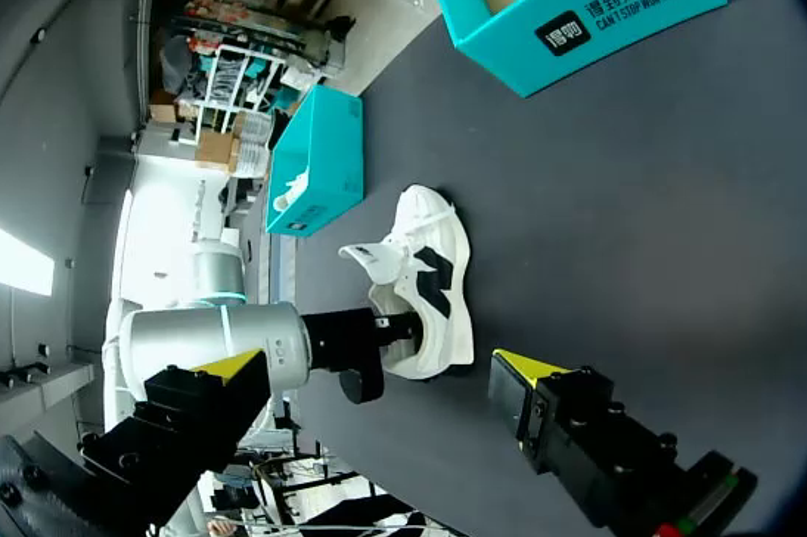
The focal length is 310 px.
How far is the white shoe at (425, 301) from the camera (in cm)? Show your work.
Physical span ≈ 21.5 cm
Opposite edges: (395, 224), (450, 365)
Span in the image = √((450 - 395)² + (365 - 224)²) = 151 px
Depth = focal length × physical span / span in the image = 310 × 21.5 / 151 = 44.1 cm
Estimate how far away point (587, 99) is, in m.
0.283
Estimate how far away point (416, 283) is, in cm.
39.9
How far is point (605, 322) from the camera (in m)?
0.255
